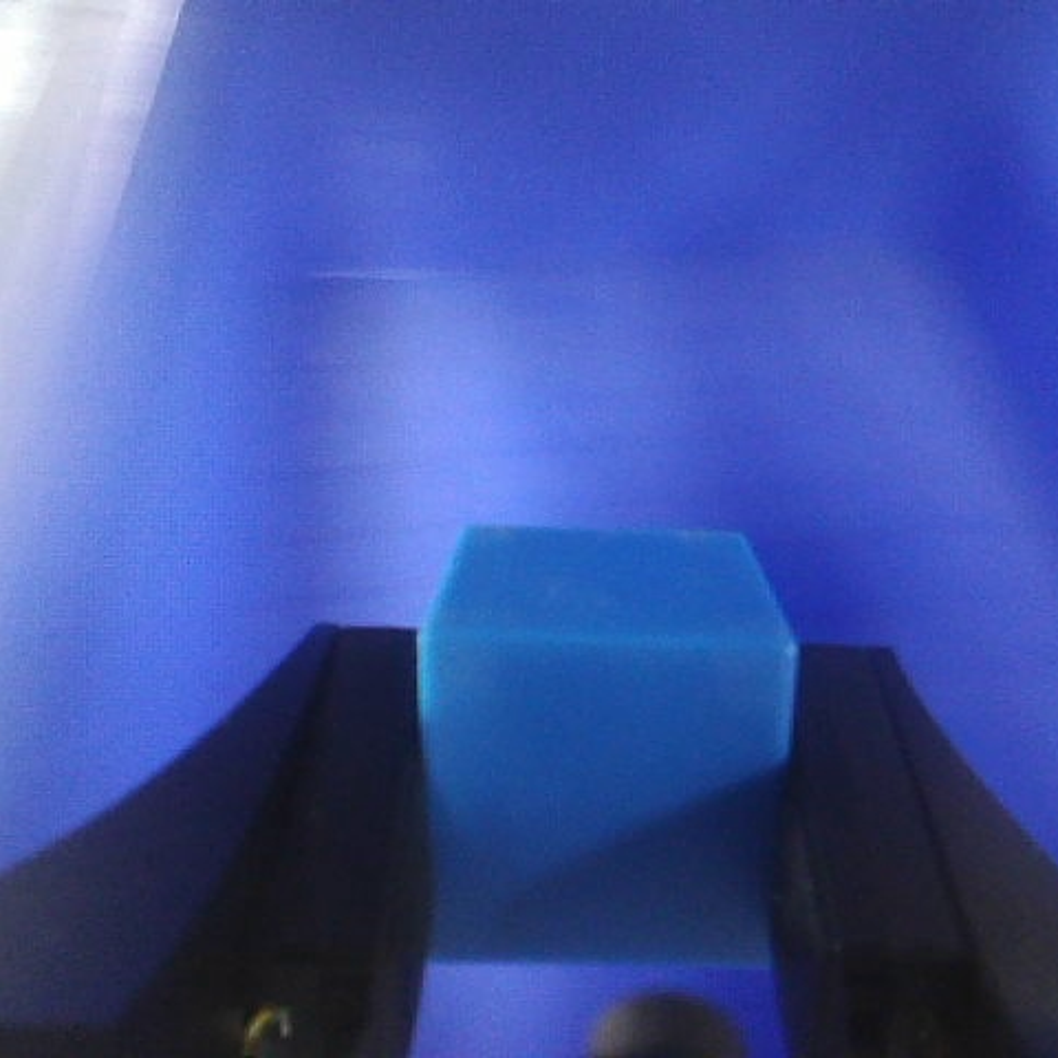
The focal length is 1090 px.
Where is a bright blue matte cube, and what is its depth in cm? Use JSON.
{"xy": [609, 673], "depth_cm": 9.7}
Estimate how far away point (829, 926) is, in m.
0.076
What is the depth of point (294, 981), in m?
0.075
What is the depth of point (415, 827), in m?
0.094
